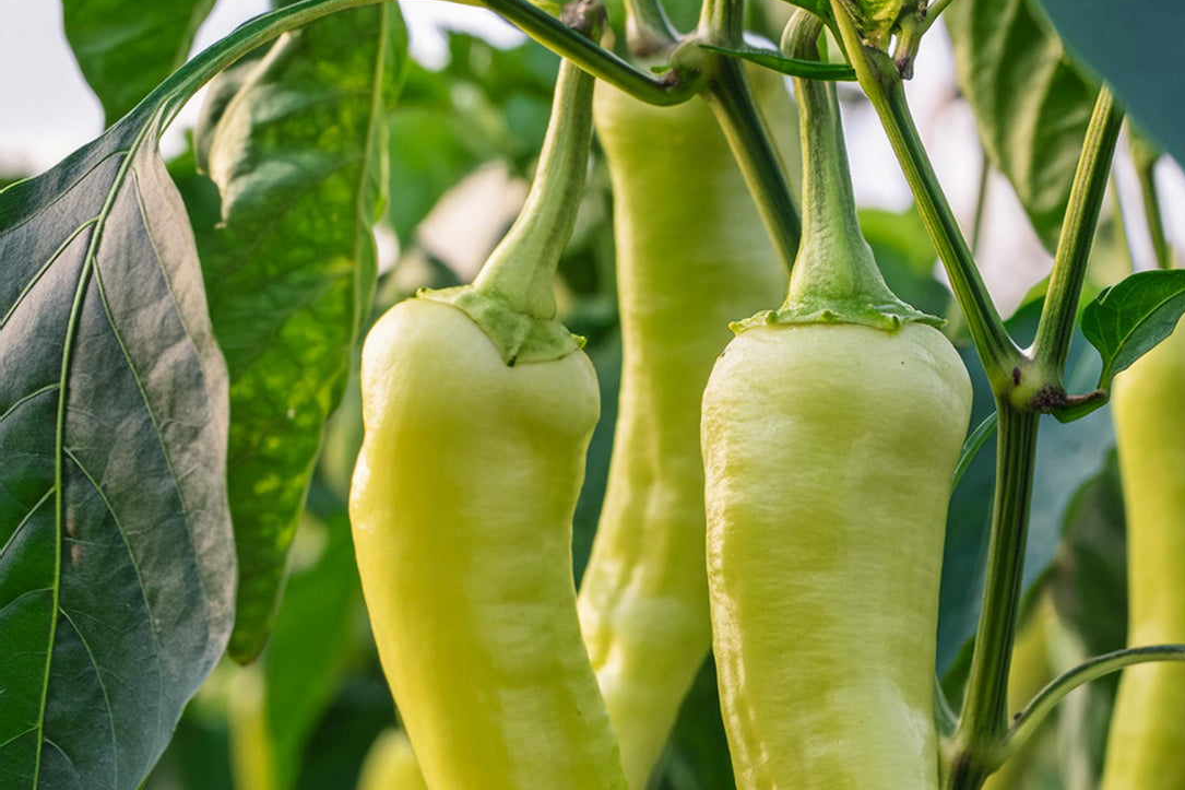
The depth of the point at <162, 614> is thirty-five centimetres.
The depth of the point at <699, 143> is forty centimetres.
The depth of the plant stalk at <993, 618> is thirty-five centimetres.
